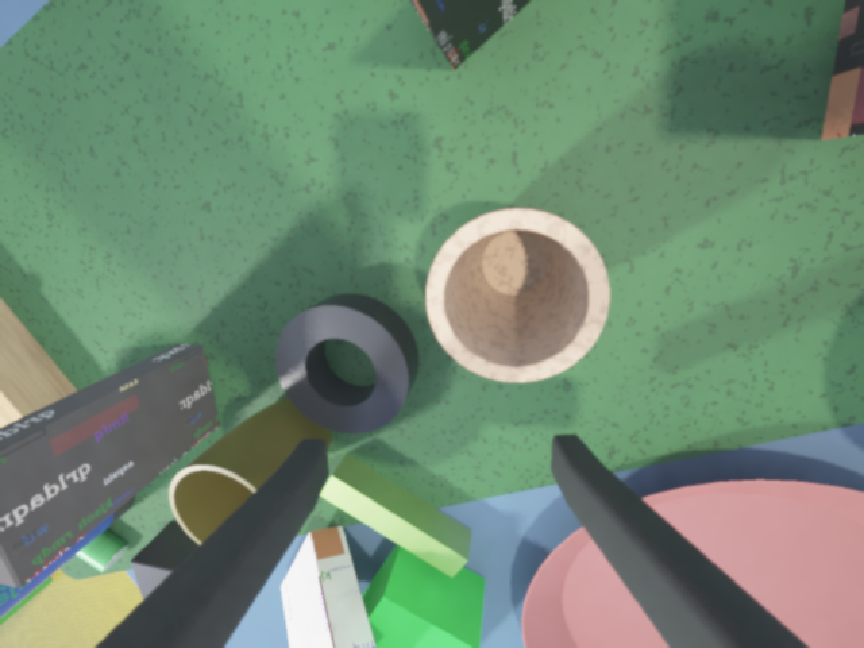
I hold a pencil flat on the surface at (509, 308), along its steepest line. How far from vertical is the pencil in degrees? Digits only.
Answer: 13
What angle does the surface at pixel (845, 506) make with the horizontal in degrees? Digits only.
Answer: 39
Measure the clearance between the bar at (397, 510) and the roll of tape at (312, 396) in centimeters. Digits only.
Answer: 3
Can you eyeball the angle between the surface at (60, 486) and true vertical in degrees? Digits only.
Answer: 0
